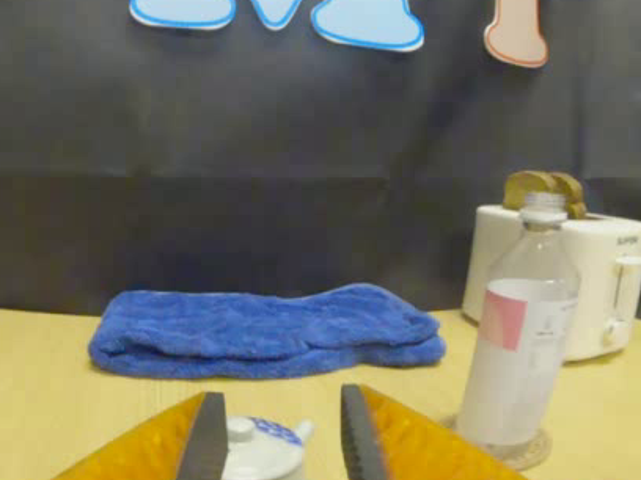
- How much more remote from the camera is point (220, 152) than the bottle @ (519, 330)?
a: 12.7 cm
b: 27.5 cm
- b
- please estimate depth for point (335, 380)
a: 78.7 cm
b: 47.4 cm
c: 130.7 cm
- b
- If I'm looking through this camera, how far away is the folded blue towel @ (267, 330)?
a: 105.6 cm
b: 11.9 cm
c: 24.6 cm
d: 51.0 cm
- d
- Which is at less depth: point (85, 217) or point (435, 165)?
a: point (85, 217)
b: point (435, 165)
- a
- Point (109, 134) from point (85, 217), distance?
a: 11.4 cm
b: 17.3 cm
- a
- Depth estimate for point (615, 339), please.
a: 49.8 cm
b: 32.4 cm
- a
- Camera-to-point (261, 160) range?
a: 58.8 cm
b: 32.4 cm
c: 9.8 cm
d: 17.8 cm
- a
